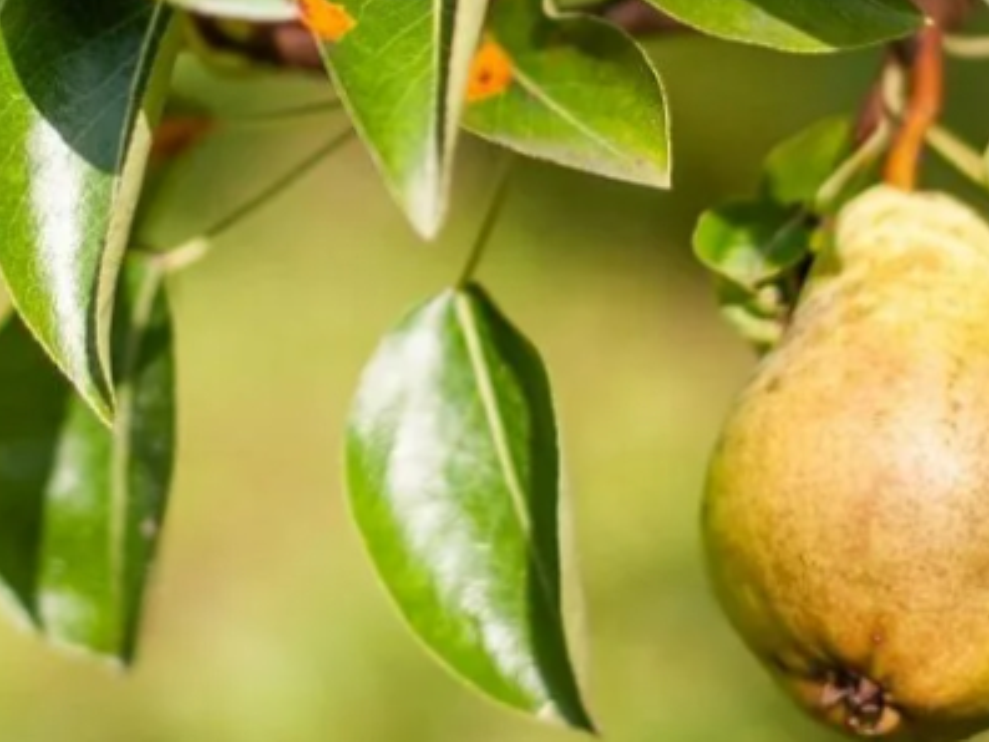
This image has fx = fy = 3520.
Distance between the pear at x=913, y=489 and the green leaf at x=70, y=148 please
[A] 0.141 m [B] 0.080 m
A
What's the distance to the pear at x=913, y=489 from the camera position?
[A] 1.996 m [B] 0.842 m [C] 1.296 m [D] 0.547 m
D
